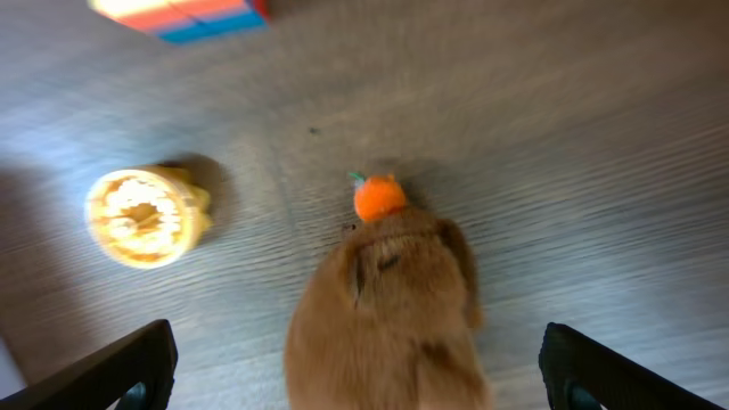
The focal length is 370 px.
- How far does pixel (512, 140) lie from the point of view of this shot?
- 18.7 cm
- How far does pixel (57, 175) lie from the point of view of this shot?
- 20.3 cm
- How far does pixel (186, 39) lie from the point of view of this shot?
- 18.2 cm
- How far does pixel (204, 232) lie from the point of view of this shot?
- 20.6 cm
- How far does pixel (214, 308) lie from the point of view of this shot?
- 21.6 cm
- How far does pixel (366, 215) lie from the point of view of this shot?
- 17.1 cm
